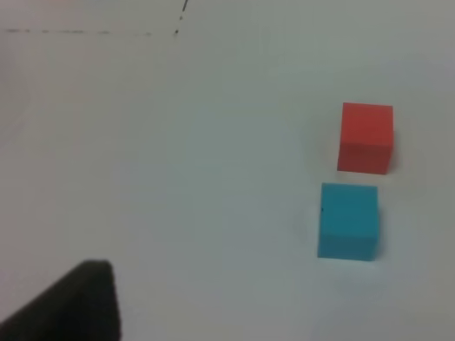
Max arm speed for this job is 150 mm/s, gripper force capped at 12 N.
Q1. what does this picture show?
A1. It's a view down onto a pale surface with two small coloured blocks near each other on the right and a blurry dark shape at the lower left.

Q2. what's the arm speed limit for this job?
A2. 150 mm/s

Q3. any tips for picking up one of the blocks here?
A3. Come straight down and grip the blue block on its left and right sides, since the other block sits close to its far edge.

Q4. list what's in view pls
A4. A red block, a teal block, a pale tabletop with a few dark marks, and a blurry dark shape in the bottom left corner.

Q5. Left/right offset of the red cube near [365, 136] with respect to the end effector (centimeters)? Just the number. Positive means right.
A5. +6.3

